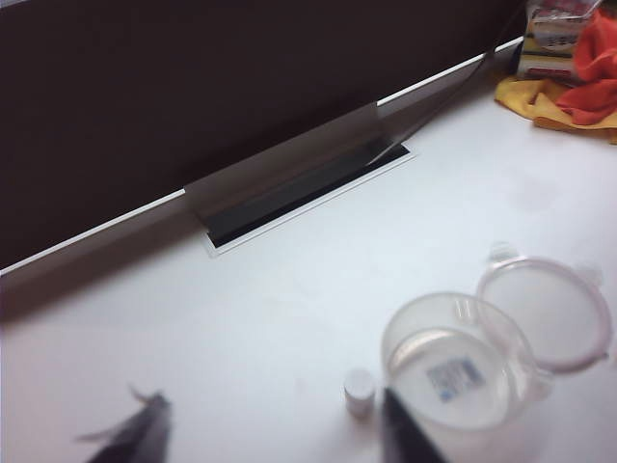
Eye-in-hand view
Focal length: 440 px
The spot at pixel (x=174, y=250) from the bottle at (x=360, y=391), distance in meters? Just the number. 0.37
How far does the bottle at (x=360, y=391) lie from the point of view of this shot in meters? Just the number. 0.45
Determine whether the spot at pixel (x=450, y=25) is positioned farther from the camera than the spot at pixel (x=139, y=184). yes
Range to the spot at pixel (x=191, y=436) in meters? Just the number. 0.50
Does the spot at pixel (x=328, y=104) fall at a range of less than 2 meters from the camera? yes
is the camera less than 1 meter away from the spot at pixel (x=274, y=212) yes
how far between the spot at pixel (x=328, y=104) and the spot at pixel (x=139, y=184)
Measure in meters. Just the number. 0.33
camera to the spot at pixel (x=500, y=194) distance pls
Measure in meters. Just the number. 0.69
